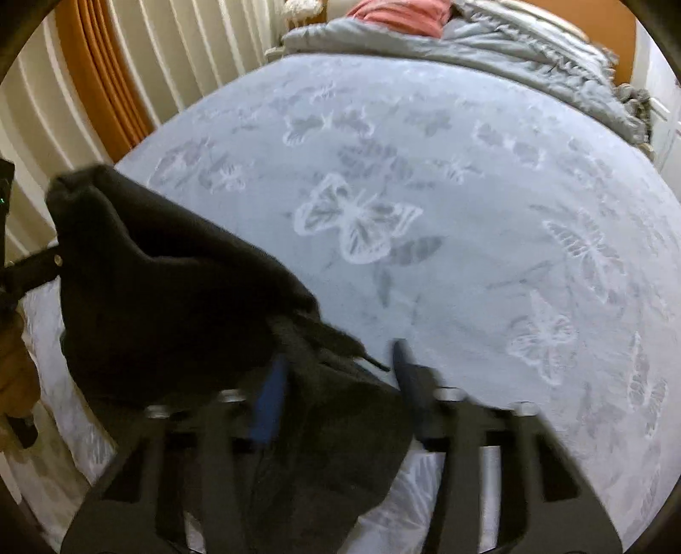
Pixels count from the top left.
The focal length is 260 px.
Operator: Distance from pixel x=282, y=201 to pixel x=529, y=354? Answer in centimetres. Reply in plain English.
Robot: The distance of pixel x=529, y=354 from pixel x=282, y=201 is about 27.7 cm.
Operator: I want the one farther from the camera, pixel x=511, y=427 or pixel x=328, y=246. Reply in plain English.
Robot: Of pixel x=511, y=427 and pixel x=328, y=246, the one farther from the camera is pixel x=328, y=246.
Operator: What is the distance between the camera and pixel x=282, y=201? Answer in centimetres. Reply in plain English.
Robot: The picture puts pixel x=282, y=201 at a depth of 27.1 cm.
